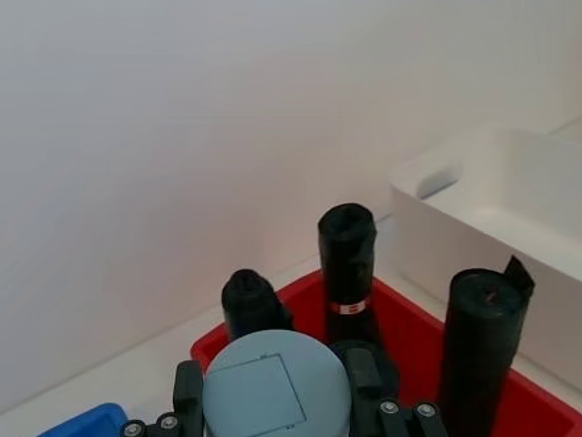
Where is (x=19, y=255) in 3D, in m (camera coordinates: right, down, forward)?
(-0.221, 0.030, 0.408)

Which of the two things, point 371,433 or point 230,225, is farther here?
point 230,225

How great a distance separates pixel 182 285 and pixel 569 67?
65.6 centimetres

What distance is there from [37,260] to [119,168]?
10.2 centimetres

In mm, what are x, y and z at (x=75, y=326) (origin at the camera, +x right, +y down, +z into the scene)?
(-199, 100, 470)

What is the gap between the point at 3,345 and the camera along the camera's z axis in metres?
0.43

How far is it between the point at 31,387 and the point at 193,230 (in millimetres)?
210

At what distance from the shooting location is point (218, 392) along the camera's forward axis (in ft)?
0.57

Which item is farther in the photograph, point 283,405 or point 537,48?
point 537,48

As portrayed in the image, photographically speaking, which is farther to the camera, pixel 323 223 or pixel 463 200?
pixel 463 200

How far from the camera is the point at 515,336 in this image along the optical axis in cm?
32.2

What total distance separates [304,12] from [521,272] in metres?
0.29

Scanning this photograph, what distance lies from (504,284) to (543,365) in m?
0.18

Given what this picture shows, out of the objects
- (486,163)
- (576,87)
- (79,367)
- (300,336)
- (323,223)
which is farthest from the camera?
(576,87)

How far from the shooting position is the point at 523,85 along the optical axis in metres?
0.74

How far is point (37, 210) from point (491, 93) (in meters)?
0.58

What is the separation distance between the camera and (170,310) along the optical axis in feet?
1.75

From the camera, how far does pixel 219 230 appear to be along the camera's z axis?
20.67 inches

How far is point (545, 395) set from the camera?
14.71 inches

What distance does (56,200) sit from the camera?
1.335 ft

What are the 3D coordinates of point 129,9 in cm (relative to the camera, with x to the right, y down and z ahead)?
(-12.1, -15.7, 37.9)

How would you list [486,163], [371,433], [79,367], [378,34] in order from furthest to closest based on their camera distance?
[486,163]
[378,34]
[79,367]
[371,433]

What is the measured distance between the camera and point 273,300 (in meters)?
0.35
